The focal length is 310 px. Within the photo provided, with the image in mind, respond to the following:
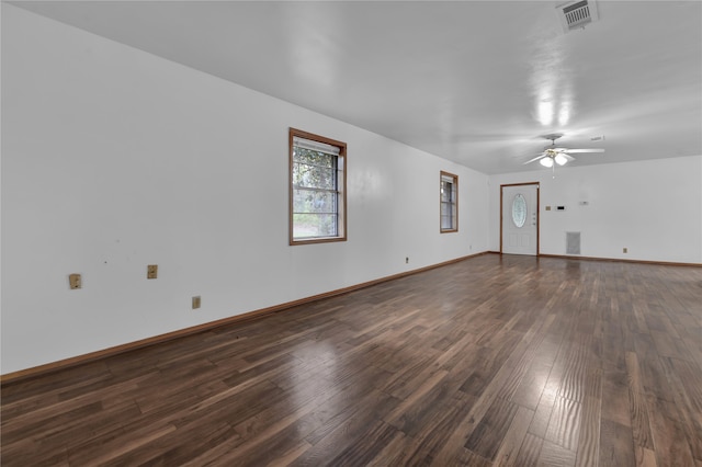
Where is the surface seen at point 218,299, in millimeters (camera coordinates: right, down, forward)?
(-1372, 689, 3207)

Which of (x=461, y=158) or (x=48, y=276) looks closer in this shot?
(x=48, y=276)

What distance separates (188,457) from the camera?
1.46 meters

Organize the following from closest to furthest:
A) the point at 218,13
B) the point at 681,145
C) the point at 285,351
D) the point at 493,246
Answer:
the point at 218,13 < the point at 285,351 < the point at 681,145 < the point at 493,246

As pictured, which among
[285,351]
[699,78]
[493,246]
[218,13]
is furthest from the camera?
[493,246]

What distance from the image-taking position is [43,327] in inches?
89.0

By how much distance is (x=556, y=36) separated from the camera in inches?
94.1

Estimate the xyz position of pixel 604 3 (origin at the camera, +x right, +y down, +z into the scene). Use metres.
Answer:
(1.67, -1.51, 2.03)

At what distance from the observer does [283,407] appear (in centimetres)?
184

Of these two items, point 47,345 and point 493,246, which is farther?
point 493,246

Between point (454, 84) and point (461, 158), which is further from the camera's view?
point (461, 158)

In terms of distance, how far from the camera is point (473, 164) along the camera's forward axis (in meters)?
7.87

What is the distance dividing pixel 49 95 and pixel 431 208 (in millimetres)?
5984

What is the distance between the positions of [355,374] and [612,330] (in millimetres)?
2668

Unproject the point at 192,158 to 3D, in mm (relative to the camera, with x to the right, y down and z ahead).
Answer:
(-1539, -729, 3000)

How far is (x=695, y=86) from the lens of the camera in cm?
325

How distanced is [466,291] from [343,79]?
3429 mm

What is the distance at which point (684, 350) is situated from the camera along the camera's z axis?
101 inches

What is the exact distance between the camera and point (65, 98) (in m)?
2.34

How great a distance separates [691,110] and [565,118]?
1426 millimetres

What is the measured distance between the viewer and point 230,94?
3.27m

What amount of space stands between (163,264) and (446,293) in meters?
3.64

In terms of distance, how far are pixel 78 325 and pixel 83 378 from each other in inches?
17.3
